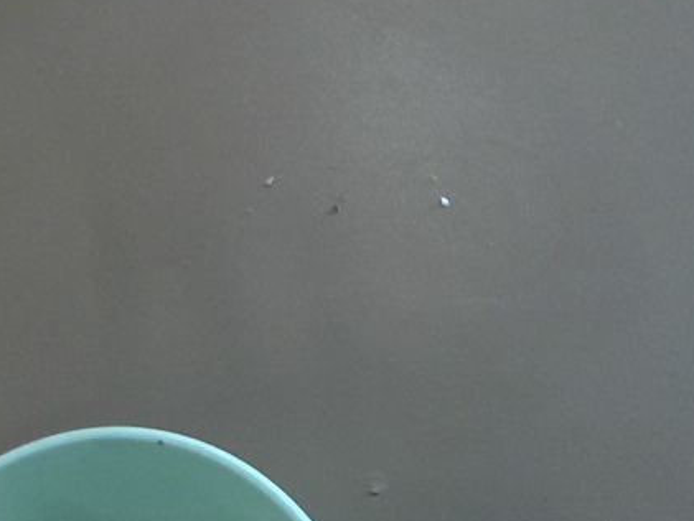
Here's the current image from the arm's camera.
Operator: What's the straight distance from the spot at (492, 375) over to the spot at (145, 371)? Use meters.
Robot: My estimate is 0.112 meters.
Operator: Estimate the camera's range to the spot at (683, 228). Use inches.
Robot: Estimated at 9.8 inches.
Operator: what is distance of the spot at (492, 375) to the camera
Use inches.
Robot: The depth is 9.3 inches.
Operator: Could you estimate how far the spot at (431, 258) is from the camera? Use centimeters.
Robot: Estimated at 25.4 centimeters.
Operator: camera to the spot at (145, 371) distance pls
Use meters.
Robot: The camera is 0.250 meters from the spot at (145, 371).
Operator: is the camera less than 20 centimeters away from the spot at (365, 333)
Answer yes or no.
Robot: No.
